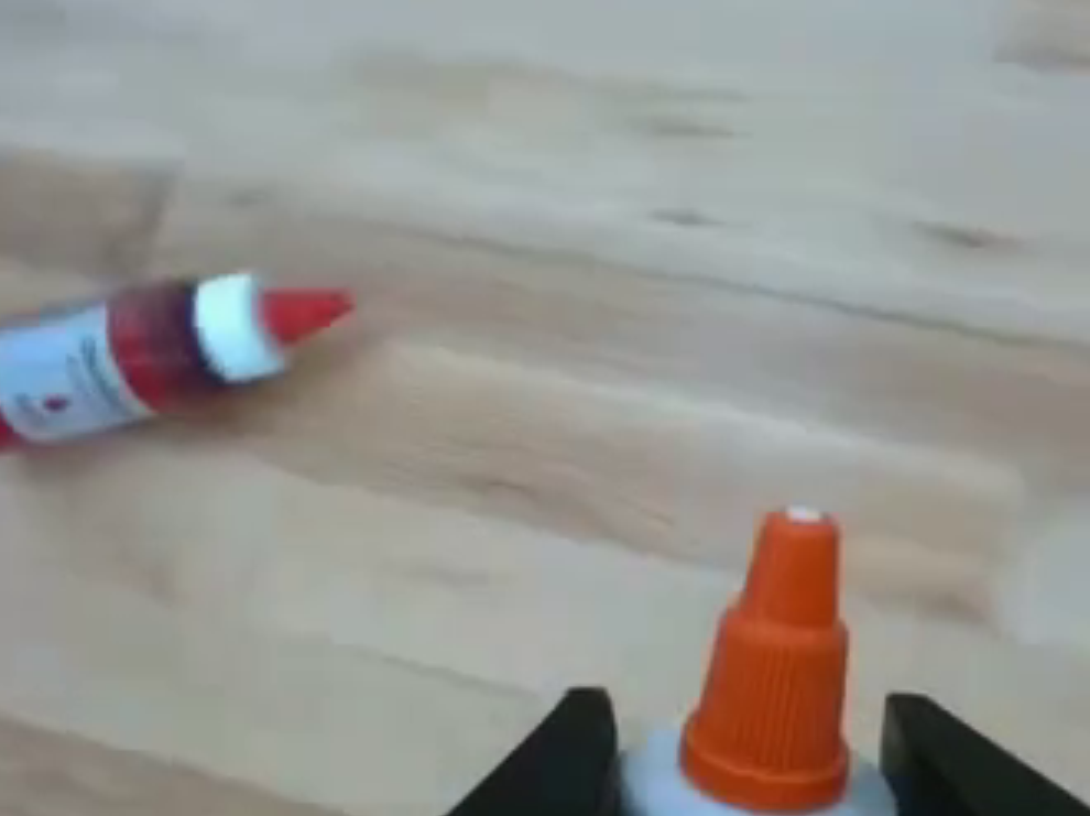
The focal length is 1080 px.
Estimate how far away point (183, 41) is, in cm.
32.4
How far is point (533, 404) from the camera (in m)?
0.30
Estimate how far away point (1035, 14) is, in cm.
29.3
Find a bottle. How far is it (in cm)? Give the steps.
Location: (71, 371)
Edges: (118, 294), (152, 415)
Size in the image = sqrt((152 - 118)**2 + (415 - 294)**2) = 126 px
Actual size ~ 3.2 cm
Depth = focal length * actual size / size in the image = 1080 * 3.2 / 126 = 27.4 cm
